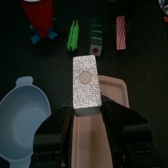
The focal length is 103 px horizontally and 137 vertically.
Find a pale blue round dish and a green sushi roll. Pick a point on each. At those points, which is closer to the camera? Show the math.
Pale blue round dish: at (23, 121), depth ≈ 26.4 cm
Green sushi roll: at (73, 34), depth ≈ 33.5 cm
Depths: 26.4 < 33.5
Answer: pale blue round dish
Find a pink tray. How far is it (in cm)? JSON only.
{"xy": [94, 139], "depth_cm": 26.5}
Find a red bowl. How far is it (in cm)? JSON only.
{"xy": [39, 13], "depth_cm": 28.1}
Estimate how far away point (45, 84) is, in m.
0.306
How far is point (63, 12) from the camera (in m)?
0.406
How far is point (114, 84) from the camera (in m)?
0.303
